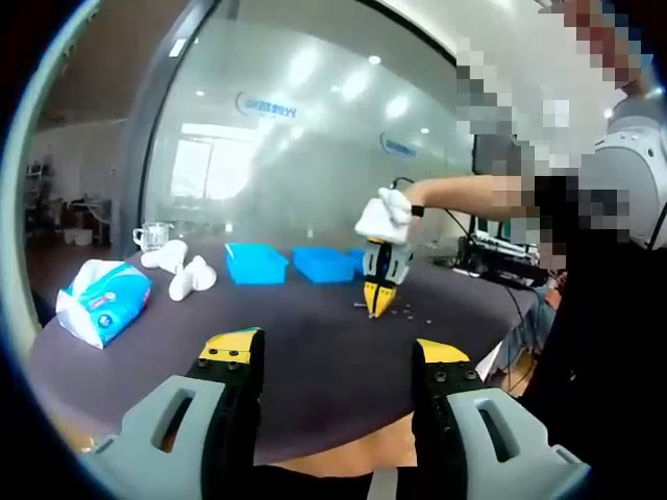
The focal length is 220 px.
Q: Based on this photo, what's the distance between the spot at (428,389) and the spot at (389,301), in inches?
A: 11.6
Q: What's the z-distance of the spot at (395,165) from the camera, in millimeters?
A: 997
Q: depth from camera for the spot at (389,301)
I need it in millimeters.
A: 348
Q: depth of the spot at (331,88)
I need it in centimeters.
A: 75.9
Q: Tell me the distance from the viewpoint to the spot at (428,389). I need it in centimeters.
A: 6.2
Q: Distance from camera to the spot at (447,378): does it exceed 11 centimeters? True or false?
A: false
